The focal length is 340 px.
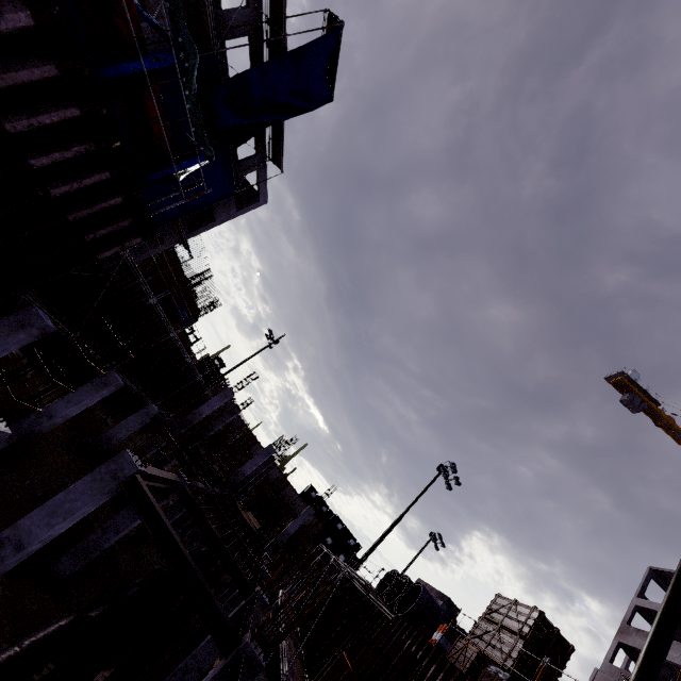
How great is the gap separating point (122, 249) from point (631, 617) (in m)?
50.6

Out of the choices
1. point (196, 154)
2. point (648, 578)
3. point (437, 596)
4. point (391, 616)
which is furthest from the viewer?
point (648, 578)

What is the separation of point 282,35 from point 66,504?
71.1 ft

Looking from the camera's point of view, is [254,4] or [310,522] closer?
[254,4]

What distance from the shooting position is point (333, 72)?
21.3m

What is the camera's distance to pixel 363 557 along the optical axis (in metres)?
25.0

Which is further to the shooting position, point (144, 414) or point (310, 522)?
point (310, 522)

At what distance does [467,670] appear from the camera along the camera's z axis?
9.73m

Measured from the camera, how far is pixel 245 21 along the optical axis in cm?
1714

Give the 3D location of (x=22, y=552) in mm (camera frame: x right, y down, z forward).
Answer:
(-6705, 4481, 7188)

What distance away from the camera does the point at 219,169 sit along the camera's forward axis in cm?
2052

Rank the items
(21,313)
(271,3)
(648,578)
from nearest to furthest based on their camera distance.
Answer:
(21,313) → (271,3) → (648,578)

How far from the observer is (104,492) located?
25.6 ft

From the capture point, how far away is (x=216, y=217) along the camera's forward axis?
25.6m

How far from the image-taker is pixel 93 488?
25.5 ft

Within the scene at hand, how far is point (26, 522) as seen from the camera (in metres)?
7.32

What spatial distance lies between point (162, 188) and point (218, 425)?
17738mm

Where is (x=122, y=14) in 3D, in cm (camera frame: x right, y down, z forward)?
(-311, -467, 487)

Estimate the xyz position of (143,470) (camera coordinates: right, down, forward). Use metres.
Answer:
(-4.87, 3.22, 8.40)

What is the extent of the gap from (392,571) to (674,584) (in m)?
14.0

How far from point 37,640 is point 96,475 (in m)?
2.97

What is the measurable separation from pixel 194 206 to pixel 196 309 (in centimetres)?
1338
